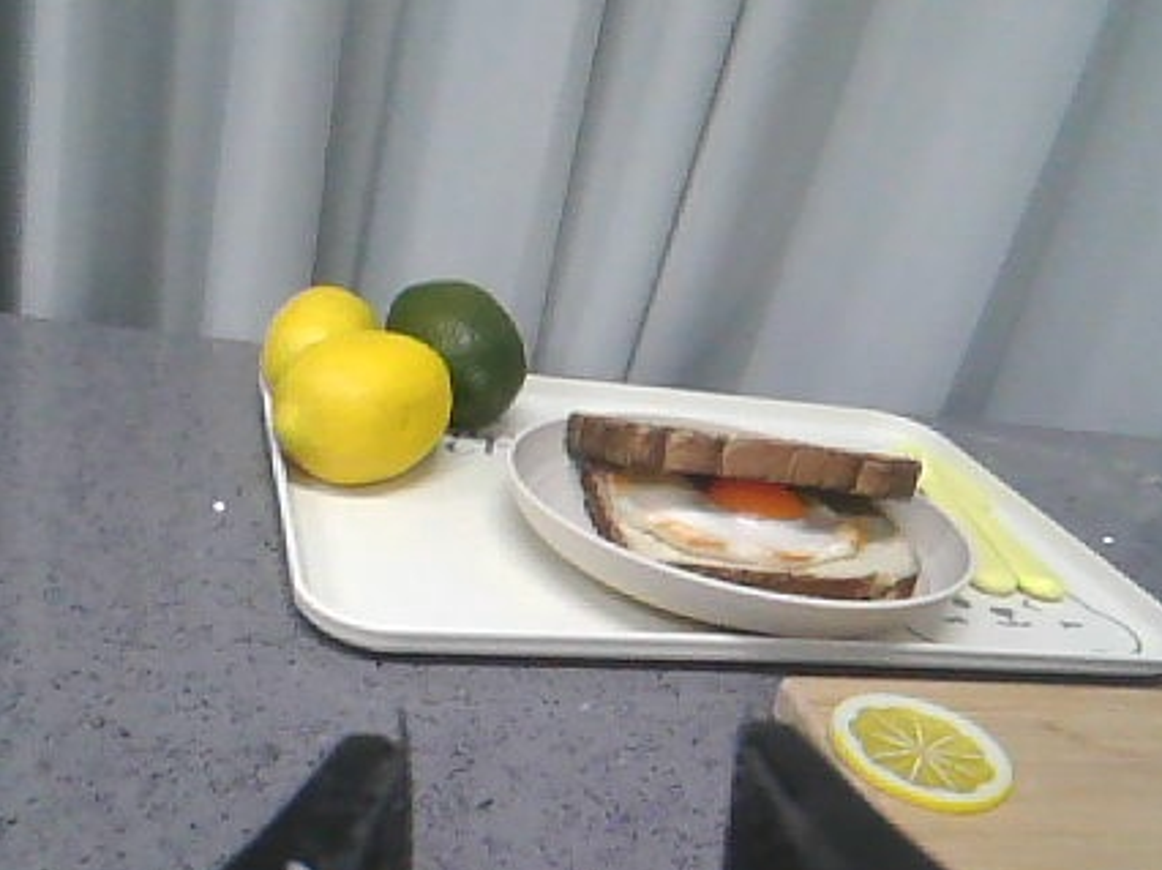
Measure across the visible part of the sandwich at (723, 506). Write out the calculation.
Actual span ≈ 13.9 cm
Endpoints: (582, 485), (900, 534)
Apparent span = √((900 - 582)² + (534 - 485)²) = 322 px
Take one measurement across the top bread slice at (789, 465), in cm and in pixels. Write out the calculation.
Actual span ≈ 14.6 cm
Endpoints: (565, 435), (914, 482)
Apparent span = √((914 - 565)² + (482 - 435)²) = 352 px
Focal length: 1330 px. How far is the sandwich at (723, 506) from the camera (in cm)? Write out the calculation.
Depth = focal length · actual span / apparent span = 1330 · 13.9 / 322 = 57.4 cm
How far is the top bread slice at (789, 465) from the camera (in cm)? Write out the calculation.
Depth = focal length · actual span / apparent span = 1330 · 14.6 / 352 = 55.2 cm
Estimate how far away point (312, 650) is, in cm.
44.8
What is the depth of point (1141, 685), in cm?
54.2
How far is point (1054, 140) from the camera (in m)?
0.795
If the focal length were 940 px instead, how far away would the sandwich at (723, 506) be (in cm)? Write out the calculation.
Depth = focal length · actual span / apparent span = 940 · 13.9 / 322 = 40.6 cm
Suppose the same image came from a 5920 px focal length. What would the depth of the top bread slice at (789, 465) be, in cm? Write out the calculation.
Depth = focal length · actual span / apparent span = 5920 · 14.6 / 352 = 245.5 cm
